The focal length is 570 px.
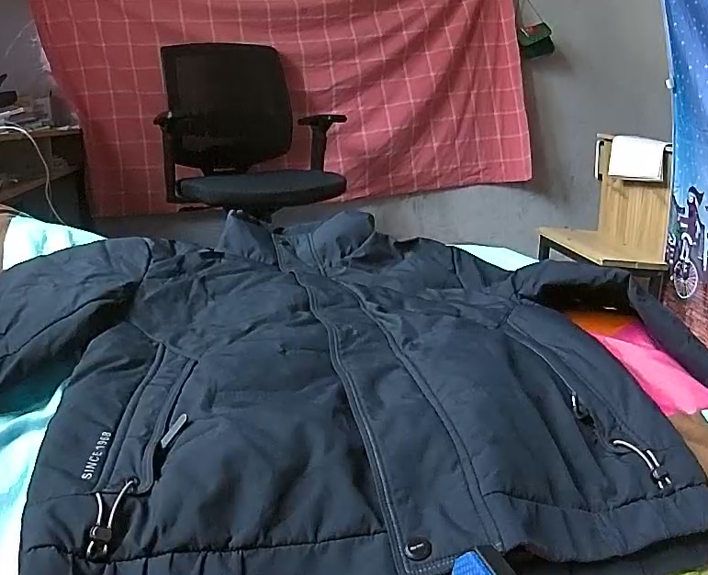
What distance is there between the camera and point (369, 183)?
2.189m

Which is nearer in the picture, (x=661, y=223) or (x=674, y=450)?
(x=674, y=450)

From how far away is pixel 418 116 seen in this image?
2165mm

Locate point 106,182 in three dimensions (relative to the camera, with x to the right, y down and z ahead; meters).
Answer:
(-0.868, -0.408, 1.894)

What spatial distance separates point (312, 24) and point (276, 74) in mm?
264

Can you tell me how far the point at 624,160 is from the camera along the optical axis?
4.935ft

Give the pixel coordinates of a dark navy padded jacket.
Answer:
[297,413]

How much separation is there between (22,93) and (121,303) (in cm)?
180.6

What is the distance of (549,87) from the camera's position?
7.376 ft

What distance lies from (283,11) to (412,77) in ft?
1.781

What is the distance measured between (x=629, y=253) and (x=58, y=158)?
5.477 feet

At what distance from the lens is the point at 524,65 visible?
7.239ft

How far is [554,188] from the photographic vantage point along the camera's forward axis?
2.370 metres

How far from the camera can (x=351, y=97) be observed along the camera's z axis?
2.088 metres

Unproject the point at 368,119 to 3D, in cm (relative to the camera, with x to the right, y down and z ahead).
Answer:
(7.9, -64.3, 212.5)

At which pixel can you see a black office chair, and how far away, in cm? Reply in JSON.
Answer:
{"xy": [241, 137], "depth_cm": 188.9}

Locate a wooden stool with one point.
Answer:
[610, 248]

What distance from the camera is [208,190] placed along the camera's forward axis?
1.549 metres

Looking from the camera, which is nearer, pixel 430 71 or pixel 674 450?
pixel 674 450

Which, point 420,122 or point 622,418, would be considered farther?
point 420,122
